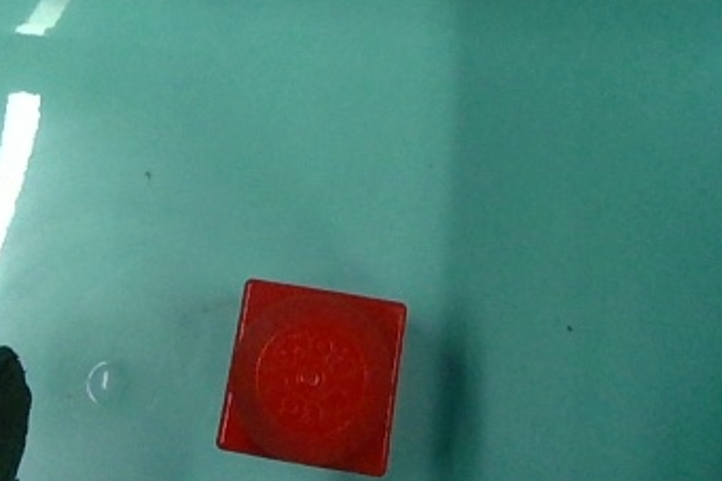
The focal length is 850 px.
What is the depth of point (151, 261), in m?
0.196
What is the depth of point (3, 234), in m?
0.198
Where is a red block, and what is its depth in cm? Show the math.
Location: (312, 376)
Edges: (300, 463), (329, 291)
Apparent span = sqrt((329 - 300)^2 + (463 - 291)^2) = 174 px
Real span ≈ 2.8 cm
Depth = focal length * real span / apparent span = 850 * 2.8 / 174 = 13.7 cm
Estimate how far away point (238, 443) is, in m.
0.144
